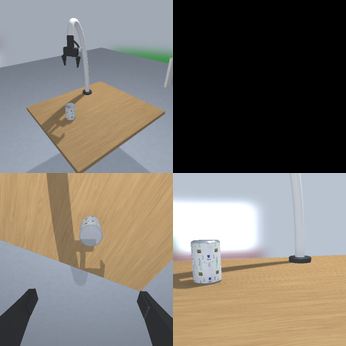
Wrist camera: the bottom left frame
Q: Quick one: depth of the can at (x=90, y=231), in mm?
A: roughly 372 millimeters
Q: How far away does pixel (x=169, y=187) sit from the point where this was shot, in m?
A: roughly 0.397 meters
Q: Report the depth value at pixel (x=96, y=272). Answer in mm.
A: roughly 599 millimeters
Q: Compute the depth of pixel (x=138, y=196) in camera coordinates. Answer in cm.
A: roughly 41.5 centimeters
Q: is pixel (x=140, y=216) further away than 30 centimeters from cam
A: yes
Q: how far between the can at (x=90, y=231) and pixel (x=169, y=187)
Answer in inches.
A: roughly 11.8 inches
